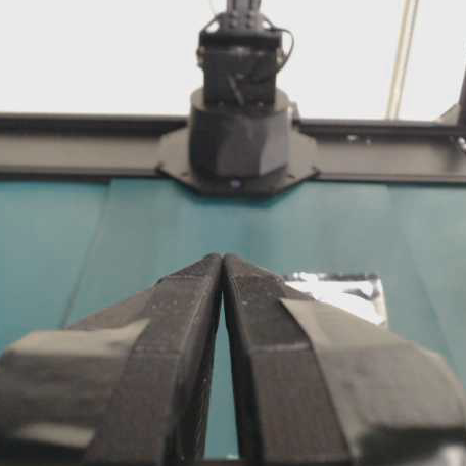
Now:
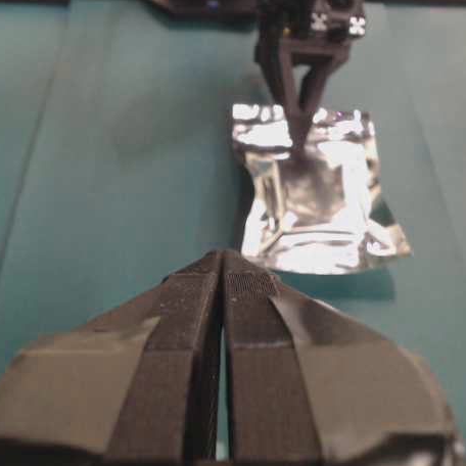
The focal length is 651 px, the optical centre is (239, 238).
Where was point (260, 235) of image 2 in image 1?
hidden
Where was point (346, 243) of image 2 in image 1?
hidden
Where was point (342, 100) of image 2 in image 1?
[352, 263]
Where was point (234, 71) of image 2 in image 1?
[255, 237]
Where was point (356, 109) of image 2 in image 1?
[366, 272]
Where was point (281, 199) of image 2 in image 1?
hidden
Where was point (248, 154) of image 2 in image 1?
hidden
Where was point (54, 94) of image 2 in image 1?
[95, 254]
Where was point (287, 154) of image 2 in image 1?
hidden
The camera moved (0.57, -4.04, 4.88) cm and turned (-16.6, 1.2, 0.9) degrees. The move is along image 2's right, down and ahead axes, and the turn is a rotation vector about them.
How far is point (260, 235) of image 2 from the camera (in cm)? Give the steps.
Same point in image 1: hidden, so can't triangulate
Estimated depth ≈ 47.0 cm
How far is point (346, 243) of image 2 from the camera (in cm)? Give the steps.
Same point in image 1: hidden, so can't triangulate
Estimated depth ≈ 46.3 cm
